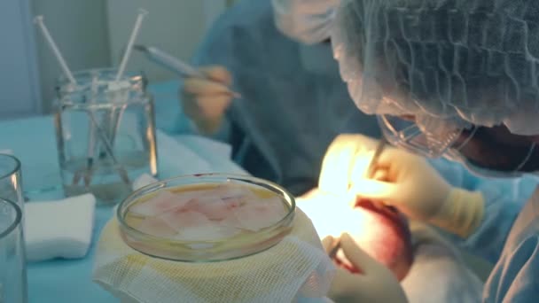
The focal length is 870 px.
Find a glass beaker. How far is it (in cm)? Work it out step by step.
Position in the image: (105, 133)
Endpoints: (101, 204), (105, 69)
Apparent size = sqrt((105 - 101)**2 + (204 - 69)**2) = 135 px
True size ~ 10.2 cm
Distance = focal length * true size / apparent size = 870 * 10.2 / 135 = 65.7 cm
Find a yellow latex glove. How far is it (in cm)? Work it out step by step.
Position in the image: (402, 184)
Endpoints: (328, 151), (480, 220)
Apparent size = sqrt((480 - 328)**2 + (220 - 151)**2) = 167 px
True size ~ 14.8 cm
Distance = focal length * true size / apparent size = 870 * 14.8 / 167 = 77.1 cm
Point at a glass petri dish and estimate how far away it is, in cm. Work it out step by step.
Position in the image: (205, 246)
Endpoints: (120, 227), (293, 216)
Apparent size = sqrt((293 - 120)**2 + (227 - 216)**2) = 173 px
True size ~ 9.2 cm
Distance = focal length * true size / apparent size = 870 * 9.2 / 173 = 46.3 cm
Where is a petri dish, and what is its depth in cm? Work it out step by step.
Position in the image: (214, 237)
Endpoints: (118, 221), (293, 214)
Apparent size = sqrt((293 - 118)**2 + (221 - 214)**2) = 175 px
True size ~ 9.5 cm
Distance = focal length * true size / apparent size = 870 * 9.5 / 175 = 47.2 cm
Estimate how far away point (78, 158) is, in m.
0.67
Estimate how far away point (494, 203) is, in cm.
80.1
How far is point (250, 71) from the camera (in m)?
0.91
